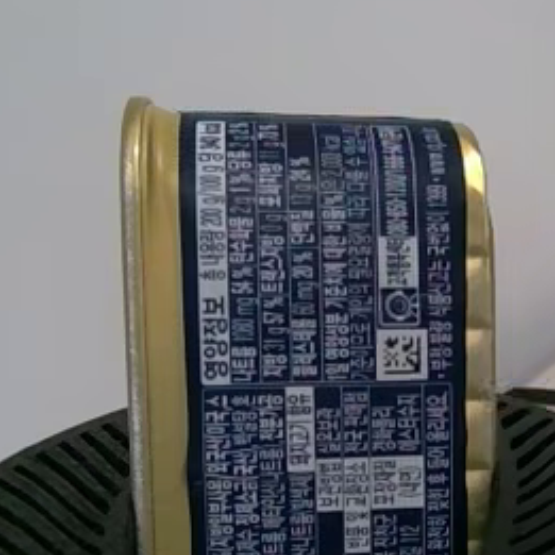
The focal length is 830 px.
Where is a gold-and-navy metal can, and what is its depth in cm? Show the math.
Position in the image: (313, 279)
Edges: (133, 432), (494, 417)
Span in pixels = sqrt((494 - 133)**2 + (432 - 417)**2) = 361 px
True span ~ 4.5 cm
Distance = focal length * true span / span in pixels = 830 * 4.5 / 361 = 10.3 cm
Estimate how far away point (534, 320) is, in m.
0.662
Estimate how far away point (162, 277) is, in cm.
9.8
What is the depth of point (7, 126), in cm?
36.7
